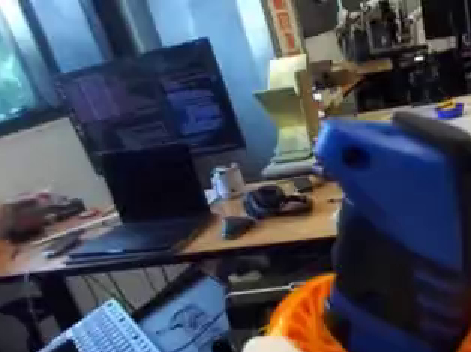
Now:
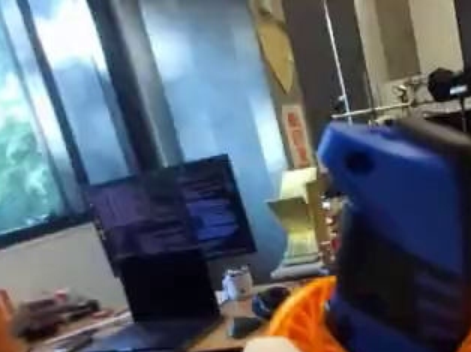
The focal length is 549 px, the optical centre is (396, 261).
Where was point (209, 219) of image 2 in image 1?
[193, 112]
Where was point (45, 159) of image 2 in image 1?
[10, 46]
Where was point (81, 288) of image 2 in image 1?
[64, 185]
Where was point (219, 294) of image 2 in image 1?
[209, 192]
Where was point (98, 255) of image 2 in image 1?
[77, 151]
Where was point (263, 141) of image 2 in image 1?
[246, 23]
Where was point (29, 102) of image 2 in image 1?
out of view
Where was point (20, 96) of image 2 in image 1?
out of view
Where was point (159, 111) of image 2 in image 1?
out of view
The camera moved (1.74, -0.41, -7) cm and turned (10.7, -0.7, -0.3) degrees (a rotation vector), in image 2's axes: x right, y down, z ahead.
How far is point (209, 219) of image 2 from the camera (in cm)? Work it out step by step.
Match in image 1: (193, 112)
Lens distortion: small
Corrected for the turn = (193, 112) rotated by (-10.7, 0.7, 0.3) degrees = (207, 217)
Shift in x = 207 - 209 = -2 px, too small to triangulate
Estimated depth ~ 197.1 cm
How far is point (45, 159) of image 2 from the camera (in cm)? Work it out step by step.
Match in image 1: (10, 46)
Lens distortion: small
Corrected for the turn = (10, 46) rotated by (-10.7, 0.7, 0.3) degrees = (41, 157)
Shift in x = 41 - 45 = -4 px, too small to triangulate
Estimated depth ~ 291.7 cm
